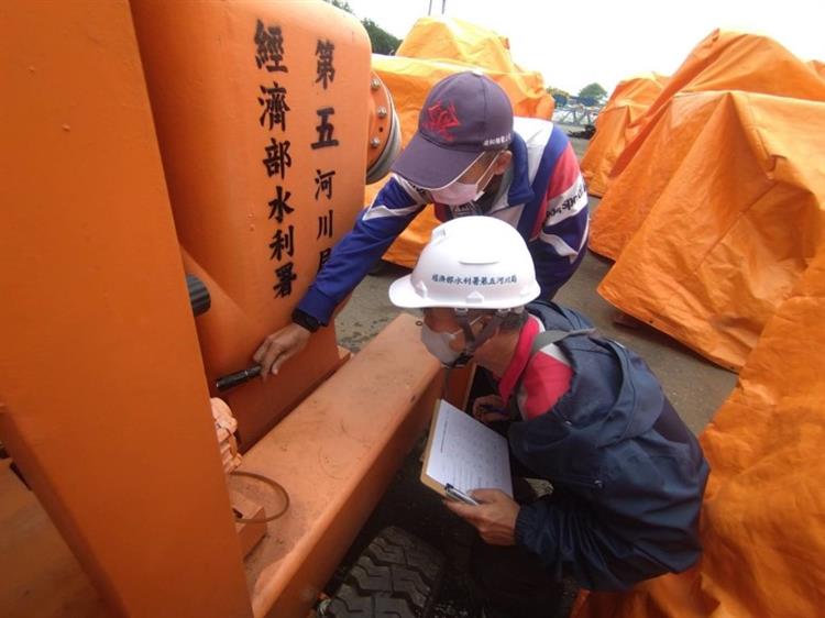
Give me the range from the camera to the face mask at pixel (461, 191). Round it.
42 inches
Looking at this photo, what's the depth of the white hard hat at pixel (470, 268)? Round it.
32 inches
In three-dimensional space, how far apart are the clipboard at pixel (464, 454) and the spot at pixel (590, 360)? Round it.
13 inches
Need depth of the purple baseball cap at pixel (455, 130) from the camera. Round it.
39 inches
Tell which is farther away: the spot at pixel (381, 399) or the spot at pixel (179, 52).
The spot at pixel (381, 399)
